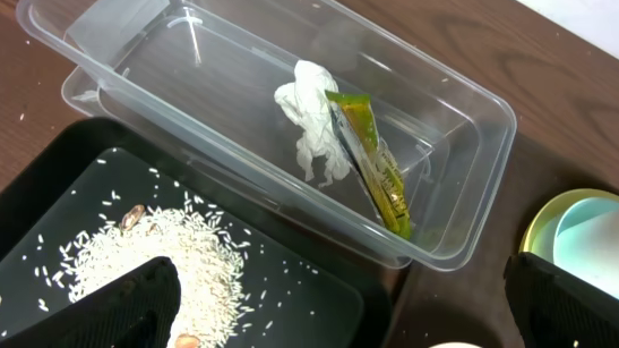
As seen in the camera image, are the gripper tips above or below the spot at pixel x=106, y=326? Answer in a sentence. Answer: In the camera image, the gripper tips are above the spot at pixel x=106, y=326.
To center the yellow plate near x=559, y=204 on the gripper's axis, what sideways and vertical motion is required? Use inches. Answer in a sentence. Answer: It's 8.1in right and 5.0in down in the gripper's frame.
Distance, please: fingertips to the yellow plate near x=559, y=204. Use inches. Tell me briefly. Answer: About 12.7in straight-line.
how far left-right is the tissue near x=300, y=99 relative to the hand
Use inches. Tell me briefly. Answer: Close to 1.3in left.
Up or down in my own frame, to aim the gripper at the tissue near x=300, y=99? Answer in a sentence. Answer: In the end effector's frame, pointing straight at the tissue near x=300, y=99 requires the gripper to move down.
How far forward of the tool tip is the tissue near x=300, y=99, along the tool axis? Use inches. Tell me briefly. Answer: 8.7in more.
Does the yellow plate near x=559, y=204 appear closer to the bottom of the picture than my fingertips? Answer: No.
